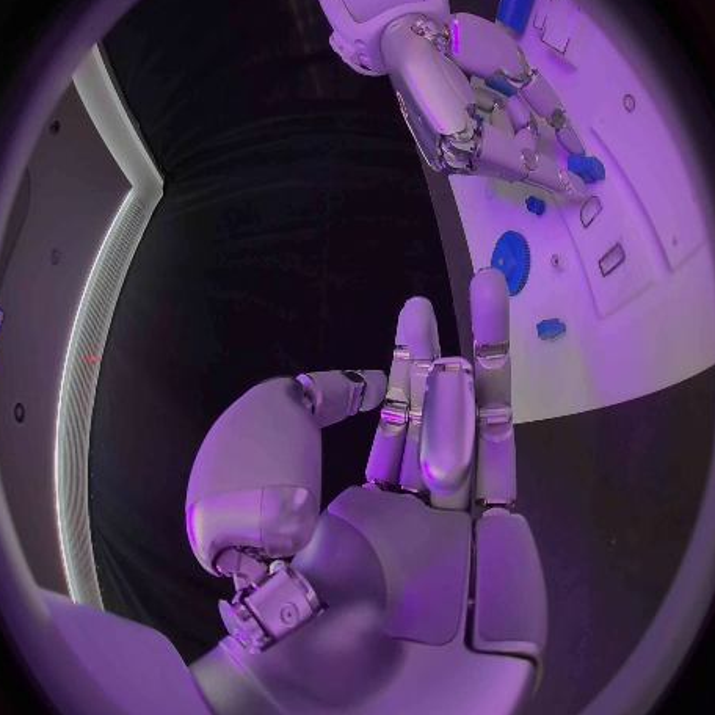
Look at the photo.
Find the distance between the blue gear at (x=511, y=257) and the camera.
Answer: 18.6 centimeters.
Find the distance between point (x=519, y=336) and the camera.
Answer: 19.3 centimeters.
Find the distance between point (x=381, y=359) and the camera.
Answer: 71.1 centimeters.
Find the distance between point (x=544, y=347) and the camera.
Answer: 15.6 centimeters.
